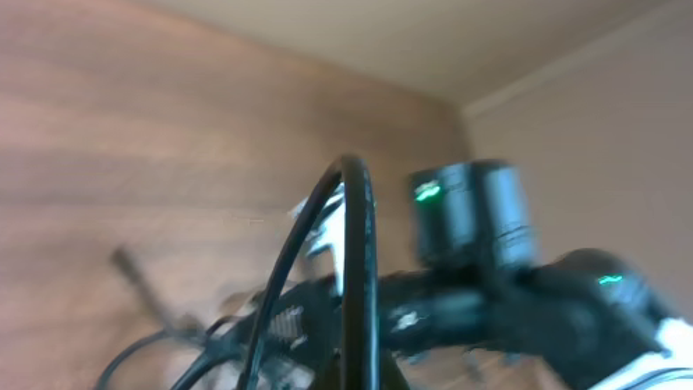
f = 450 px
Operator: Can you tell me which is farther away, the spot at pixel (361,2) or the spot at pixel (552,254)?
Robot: The spot at pixel (552,254).
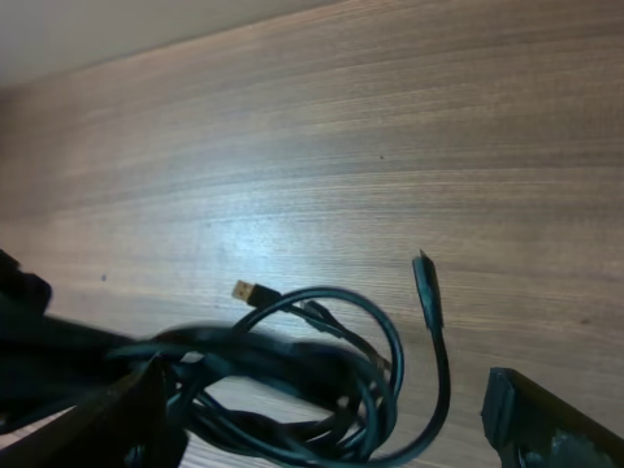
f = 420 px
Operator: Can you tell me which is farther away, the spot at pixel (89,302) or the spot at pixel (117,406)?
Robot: The spot at pixel (89,302).
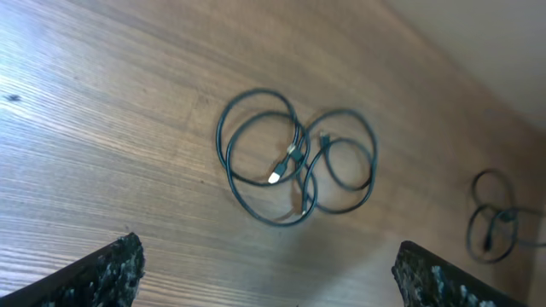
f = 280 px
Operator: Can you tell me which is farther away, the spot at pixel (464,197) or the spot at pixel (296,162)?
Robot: The spot at pixel (464,197).
